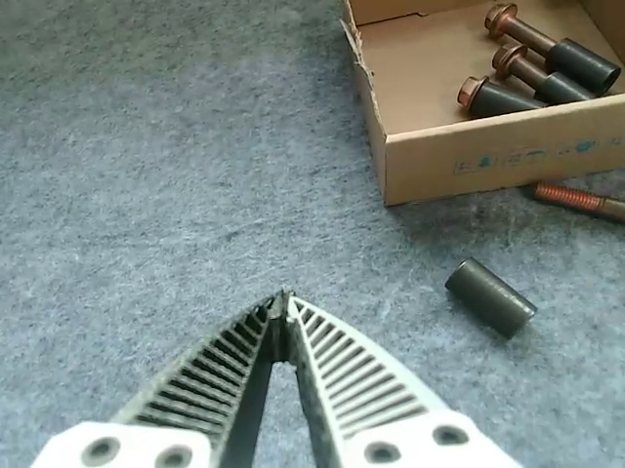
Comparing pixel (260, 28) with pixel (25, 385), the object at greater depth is pixel (260, 28).
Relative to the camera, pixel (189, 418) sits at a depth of 3 inches.
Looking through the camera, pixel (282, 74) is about 11 inches away.
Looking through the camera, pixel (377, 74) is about 11 inches away.
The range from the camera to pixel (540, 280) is 8 inches.
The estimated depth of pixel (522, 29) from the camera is 10 inches.
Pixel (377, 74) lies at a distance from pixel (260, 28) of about 4 inches.
